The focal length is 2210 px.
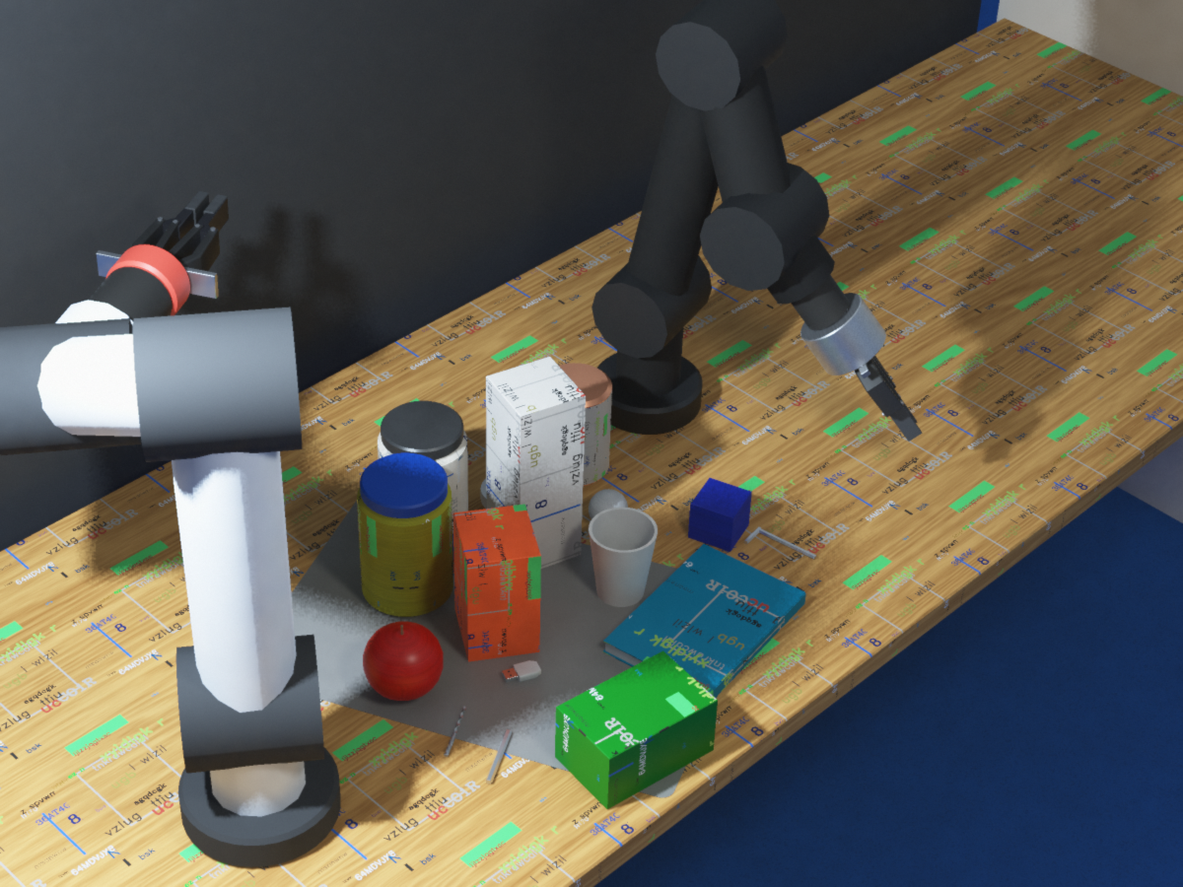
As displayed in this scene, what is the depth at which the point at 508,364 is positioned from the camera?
2.434 m

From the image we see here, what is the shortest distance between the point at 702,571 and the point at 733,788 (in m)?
0.751

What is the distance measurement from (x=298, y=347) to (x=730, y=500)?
0.544 m

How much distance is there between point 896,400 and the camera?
2.157 meters

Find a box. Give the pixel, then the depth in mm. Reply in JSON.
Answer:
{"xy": [635, 728], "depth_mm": 1919}

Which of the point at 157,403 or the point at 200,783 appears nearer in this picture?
the point at 157,403

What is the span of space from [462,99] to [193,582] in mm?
886

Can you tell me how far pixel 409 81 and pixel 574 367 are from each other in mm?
373

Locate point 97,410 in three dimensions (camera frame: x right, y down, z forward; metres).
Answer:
(-0.380, -0.025, 1.703)

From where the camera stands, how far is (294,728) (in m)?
1.800

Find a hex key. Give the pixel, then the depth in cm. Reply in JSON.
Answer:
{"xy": [779, 541], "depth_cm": 221.1}

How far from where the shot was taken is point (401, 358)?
2437mm

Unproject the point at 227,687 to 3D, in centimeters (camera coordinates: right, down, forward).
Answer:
(-29.2, 19.6, 177.5)

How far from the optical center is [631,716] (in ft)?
6.332

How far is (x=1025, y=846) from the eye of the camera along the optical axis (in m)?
2.769

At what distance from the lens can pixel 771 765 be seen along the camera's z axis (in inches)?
112.80

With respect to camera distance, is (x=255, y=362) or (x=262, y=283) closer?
(x=255, y=362)

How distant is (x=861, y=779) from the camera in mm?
2850
